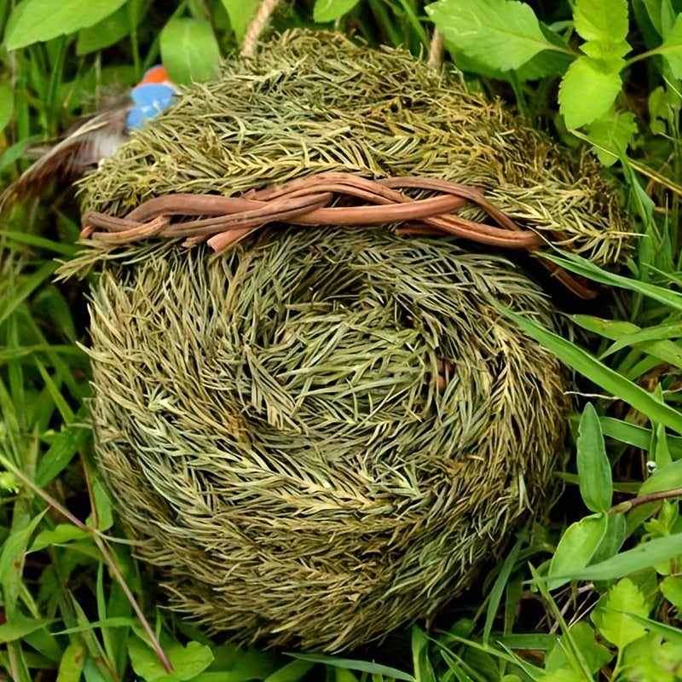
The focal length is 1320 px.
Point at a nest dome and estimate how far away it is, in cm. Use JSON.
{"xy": [328, 349], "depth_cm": 47.8}
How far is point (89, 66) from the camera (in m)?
0.616
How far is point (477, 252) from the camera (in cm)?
48.9
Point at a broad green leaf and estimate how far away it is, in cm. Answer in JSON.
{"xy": [593, 463], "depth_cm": 46.6}
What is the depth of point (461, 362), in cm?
47.9
